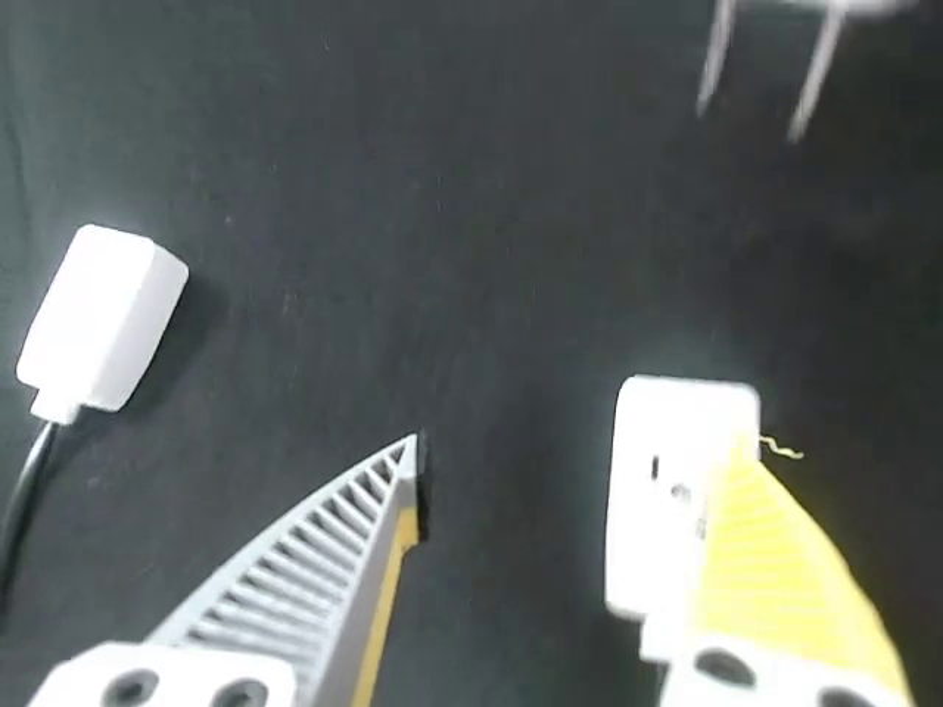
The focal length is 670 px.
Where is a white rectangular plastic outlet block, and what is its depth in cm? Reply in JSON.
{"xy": [115, 287], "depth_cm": 19.6}
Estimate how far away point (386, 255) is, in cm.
20.9
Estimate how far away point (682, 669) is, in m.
0.073
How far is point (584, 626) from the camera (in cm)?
15.7
